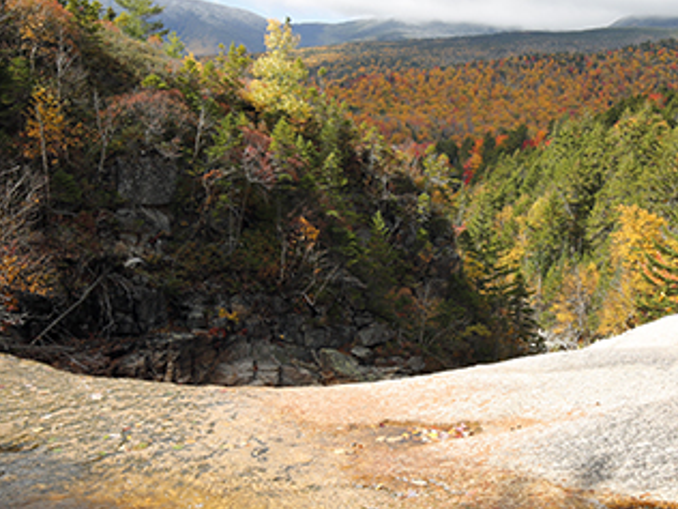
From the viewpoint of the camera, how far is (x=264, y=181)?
3062 centimetres

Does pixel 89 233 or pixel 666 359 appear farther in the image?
pixel 89 233

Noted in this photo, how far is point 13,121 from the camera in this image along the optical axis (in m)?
26.9

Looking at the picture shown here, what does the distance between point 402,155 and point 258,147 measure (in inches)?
704

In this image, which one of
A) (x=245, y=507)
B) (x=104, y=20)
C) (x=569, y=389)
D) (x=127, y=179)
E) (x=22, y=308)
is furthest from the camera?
(x=104, y=20)

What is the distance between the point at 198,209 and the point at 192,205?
391mm

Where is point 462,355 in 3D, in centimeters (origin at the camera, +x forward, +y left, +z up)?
(3848, -898, -721)

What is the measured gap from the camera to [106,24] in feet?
120

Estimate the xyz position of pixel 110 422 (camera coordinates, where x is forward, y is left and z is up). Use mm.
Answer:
(8064, 3037, -2278)

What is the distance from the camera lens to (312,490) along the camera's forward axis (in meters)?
6.16

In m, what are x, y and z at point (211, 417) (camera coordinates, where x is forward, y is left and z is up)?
(8.43, 1.80, -2.38)

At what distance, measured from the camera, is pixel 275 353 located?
2980 centimetres

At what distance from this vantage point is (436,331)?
36.9 meters

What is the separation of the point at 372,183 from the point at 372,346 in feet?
46.1

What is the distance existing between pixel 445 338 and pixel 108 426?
31.5 meters

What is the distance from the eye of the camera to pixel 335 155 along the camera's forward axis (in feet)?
120

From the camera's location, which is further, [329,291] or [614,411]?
[329,291]

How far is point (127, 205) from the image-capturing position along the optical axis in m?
29.2

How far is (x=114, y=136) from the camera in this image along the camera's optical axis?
29.2 meters

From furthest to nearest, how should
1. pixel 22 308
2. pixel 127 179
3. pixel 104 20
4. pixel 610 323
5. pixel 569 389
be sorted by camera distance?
1. pixel 610 323
2. pixel 104 20
3. pixel 127 179
4. pixel 22 308
5. pixel 569 389

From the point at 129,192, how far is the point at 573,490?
2767cm

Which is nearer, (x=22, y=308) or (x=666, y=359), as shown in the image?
(x=666, y=359)

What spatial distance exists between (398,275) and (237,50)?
19563 mm
